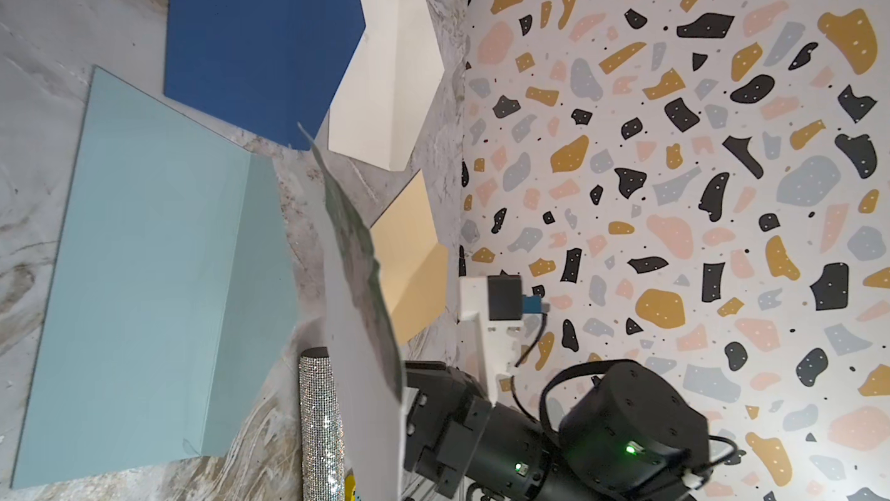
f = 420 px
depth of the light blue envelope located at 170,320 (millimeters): 286
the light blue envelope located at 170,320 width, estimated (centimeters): 17.9
